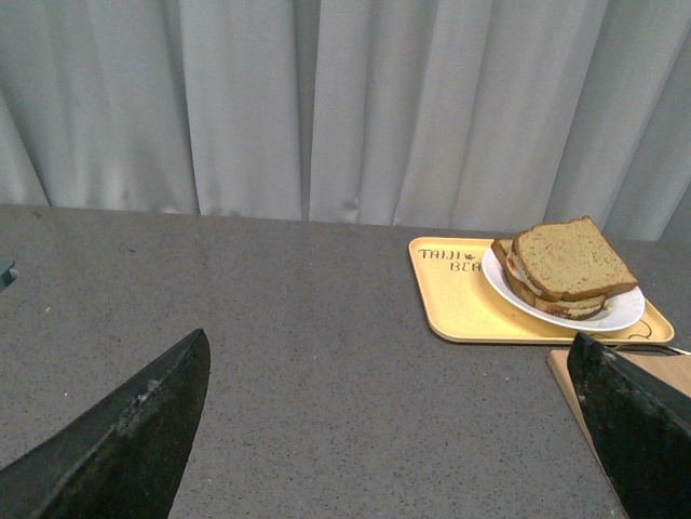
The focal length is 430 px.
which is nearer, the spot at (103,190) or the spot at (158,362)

The spot at (158,362).

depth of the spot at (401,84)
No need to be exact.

24 inches.

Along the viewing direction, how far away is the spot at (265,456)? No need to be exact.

15 inches.

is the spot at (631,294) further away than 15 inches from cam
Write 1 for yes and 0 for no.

1

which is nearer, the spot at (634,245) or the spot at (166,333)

The spot at (166,333).

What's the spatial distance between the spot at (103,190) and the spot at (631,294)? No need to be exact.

32 inches.

